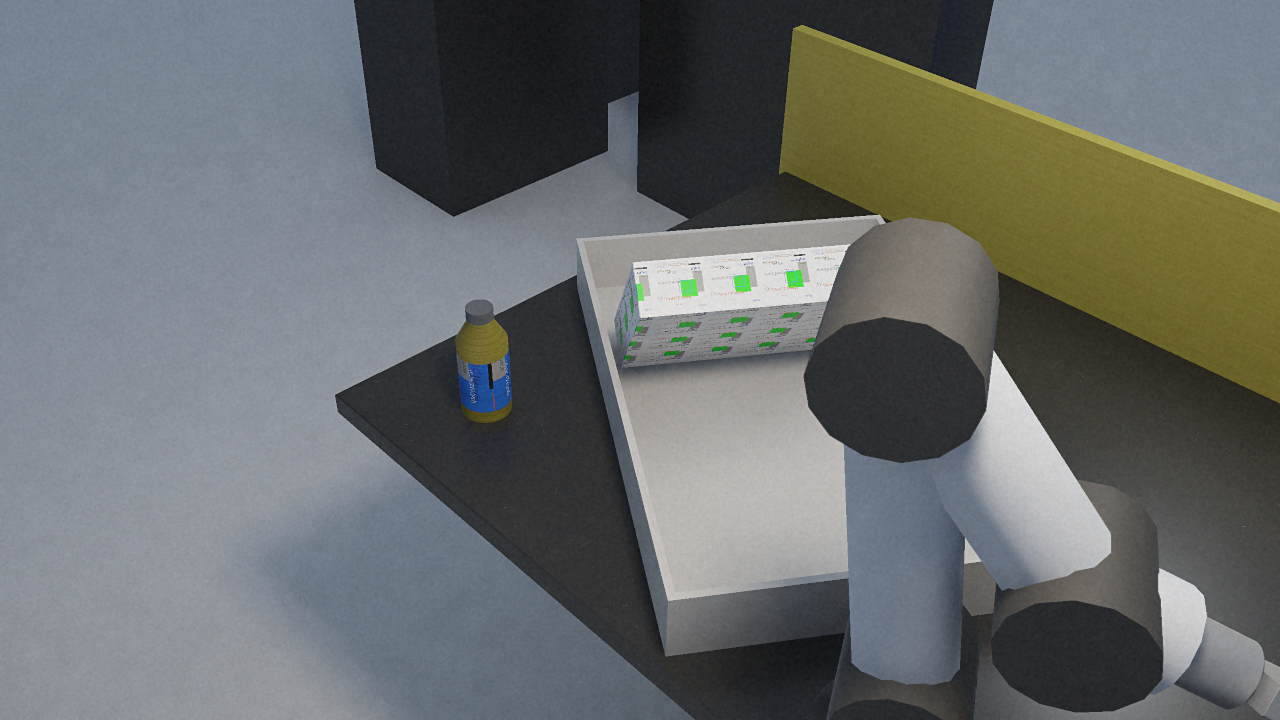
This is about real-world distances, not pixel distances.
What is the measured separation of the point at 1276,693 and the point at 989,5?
1.87m

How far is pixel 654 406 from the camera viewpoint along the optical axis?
4.419ft

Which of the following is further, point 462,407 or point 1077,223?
point 1077,223

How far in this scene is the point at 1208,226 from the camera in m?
1.35

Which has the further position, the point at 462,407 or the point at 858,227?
the point at 858,227

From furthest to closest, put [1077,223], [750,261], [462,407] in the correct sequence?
[1077,223], [462,407], [750,261]

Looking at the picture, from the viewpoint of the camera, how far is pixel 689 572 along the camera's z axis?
1148 millimetres

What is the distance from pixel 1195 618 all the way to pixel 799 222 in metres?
0.84

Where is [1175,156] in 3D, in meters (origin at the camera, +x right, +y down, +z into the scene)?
(1.520, -0.577, 3.371)

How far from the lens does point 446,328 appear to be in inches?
104.67

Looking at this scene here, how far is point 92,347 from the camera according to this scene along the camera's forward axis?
2583 mm

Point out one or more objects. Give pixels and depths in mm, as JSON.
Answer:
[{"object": "bottle", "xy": [483, 365], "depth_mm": 1276}]

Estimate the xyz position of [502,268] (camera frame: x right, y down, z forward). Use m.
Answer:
(-0.331, -0.220, 2.856)

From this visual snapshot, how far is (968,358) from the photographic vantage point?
0.67 meters

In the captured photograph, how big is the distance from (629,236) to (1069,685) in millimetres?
857

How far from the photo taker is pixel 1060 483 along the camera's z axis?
0.75 meters

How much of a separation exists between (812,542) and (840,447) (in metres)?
0.15

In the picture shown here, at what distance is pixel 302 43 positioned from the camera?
390.8cm
